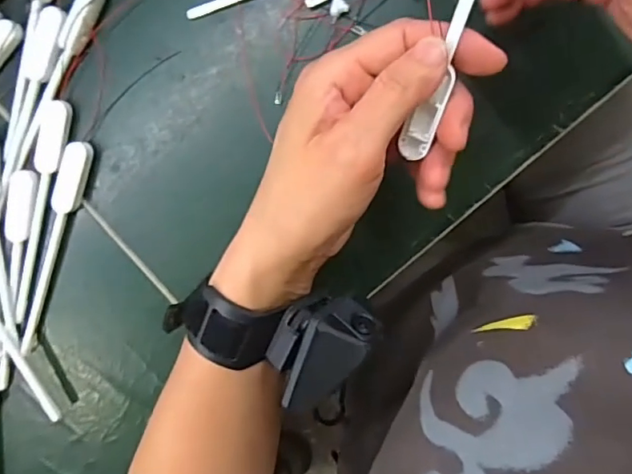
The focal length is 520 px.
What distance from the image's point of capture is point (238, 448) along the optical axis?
0.294 meters

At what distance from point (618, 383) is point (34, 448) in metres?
0.356

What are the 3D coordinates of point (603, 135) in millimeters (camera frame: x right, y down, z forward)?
(249, -90, 438)

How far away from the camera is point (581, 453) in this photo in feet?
0.713

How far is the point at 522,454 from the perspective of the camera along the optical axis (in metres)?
0.233

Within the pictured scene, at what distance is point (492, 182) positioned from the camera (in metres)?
0.308

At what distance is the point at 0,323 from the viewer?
349mm

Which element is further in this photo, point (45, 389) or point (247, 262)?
point (45, 389)

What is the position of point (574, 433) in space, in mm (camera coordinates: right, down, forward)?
(107, 79, 226)

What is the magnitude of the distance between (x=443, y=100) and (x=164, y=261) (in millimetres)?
199

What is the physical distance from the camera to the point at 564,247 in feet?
1.188

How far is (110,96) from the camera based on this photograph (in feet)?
1.053

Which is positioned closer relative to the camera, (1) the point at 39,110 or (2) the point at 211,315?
(2) the point at 211,315

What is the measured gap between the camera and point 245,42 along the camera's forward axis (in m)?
0.302

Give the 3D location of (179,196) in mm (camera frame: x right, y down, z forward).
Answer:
(-84, -27, 326)

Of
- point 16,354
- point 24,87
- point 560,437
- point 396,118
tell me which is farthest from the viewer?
point 16,354

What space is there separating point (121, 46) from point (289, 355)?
8.22 inches

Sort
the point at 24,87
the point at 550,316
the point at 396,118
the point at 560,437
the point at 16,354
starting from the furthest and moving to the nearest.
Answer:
1. the point at 16,354
2. the point at 24,87
3. the point at 550,316
4. the point at 560,437
5. the point at 396,118

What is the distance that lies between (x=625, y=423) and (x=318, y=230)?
0.144 meters

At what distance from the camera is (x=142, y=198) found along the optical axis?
32.9 centimetres

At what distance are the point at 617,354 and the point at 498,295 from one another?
0.296ft

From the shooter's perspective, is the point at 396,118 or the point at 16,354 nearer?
the point at 396,118

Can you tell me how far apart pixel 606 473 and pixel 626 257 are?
0.520ft
